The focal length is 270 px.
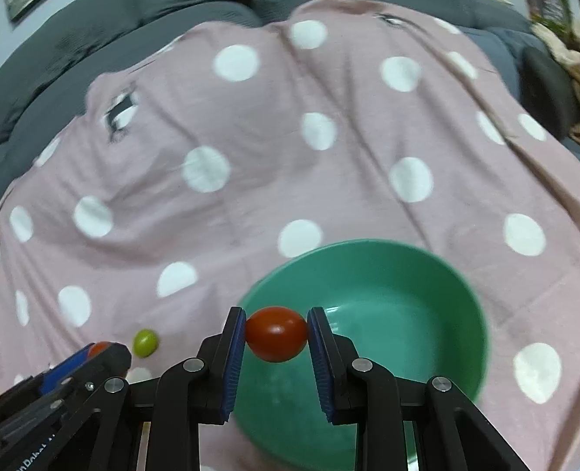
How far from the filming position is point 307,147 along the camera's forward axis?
1.397 ft

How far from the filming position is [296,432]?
0.17 meters

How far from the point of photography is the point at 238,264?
0.40m

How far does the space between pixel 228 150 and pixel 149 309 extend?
26.6cm

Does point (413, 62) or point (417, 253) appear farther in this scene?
point (413, 62)

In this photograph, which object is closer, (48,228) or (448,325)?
(448,325)

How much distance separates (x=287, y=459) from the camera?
0.12m

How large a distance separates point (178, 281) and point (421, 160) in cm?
41.8

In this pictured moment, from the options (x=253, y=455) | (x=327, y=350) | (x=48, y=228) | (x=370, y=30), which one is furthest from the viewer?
(x=370, y=30)

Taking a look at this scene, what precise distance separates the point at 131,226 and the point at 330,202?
1.036 feet

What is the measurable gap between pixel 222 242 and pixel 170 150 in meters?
0.16

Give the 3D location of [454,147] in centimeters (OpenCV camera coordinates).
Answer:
(25.1, -13.5, 33.8)

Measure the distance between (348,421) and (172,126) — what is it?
0.40 meters

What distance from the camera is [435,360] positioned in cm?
20.3

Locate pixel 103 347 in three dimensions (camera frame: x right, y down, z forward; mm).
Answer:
(-115, 69, 126)

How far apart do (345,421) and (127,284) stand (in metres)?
0.42

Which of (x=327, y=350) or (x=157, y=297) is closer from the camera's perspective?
(x=327, y=350)

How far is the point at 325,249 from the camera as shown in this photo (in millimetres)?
259

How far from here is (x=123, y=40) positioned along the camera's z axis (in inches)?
15.86

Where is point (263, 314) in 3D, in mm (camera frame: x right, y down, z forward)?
(-12, 36, 119)

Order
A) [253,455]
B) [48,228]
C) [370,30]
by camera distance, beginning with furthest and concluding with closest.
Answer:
[370,30]
[48,228]
[253,455]

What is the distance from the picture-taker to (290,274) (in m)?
0.26

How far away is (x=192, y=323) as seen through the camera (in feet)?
1.06
